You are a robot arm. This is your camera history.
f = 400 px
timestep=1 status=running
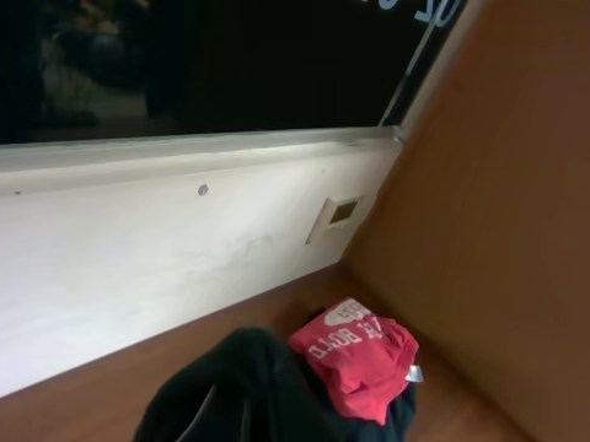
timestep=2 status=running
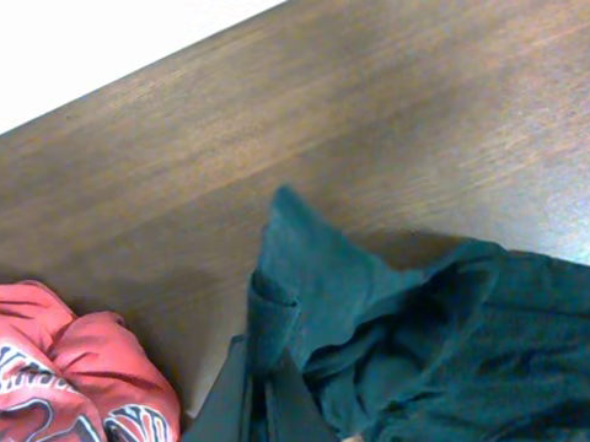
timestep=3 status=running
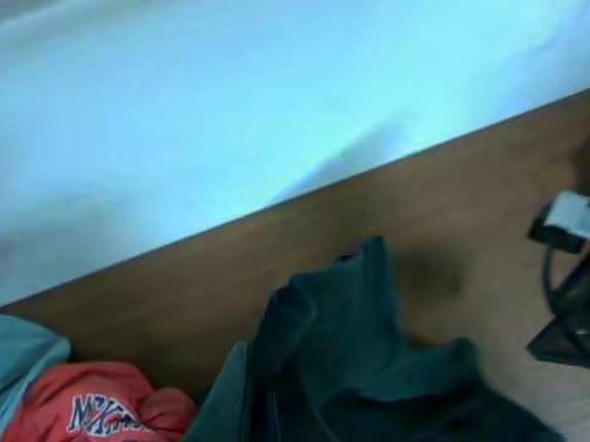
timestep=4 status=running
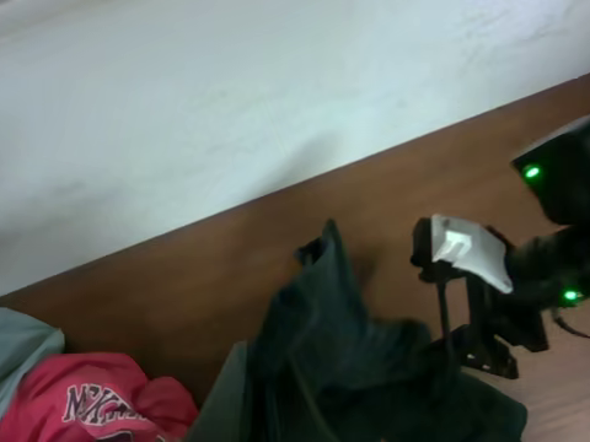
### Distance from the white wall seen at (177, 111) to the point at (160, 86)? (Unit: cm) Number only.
3.9

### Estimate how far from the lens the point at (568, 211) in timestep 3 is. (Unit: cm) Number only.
35.5

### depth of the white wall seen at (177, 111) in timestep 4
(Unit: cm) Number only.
42.8

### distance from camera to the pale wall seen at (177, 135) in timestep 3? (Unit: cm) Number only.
44.2

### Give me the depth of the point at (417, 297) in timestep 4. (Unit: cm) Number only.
54.4

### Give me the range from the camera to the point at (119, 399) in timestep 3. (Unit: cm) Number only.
44.6

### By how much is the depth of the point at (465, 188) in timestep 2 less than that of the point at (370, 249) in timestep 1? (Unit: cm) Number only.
69.7

